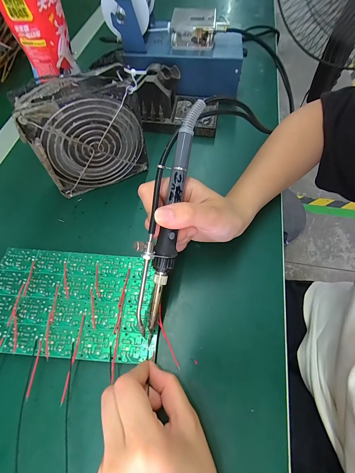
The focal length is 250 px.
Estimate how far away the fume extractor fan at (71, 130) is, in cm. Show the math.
Edge pixels: (15, 124), (136, 85)
True size ≈ 15.0 cm
Size in pixels = √((136 − 15)² + (124 − 85)²) = 127 px
Depth = focal length × true size / size in pixels = 250 × 15.0 / 127 = 29.5 cm
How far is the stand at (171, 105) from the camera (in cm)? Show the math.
Edge pixels: (141, 116), (217, 116)
True size ≈ 11.4 cm
Size in pixels = 217 − 141 = 76 px
Depth = focal length × true size / size in pixels = 250 × 11.4 / 76 = 37.5 cm
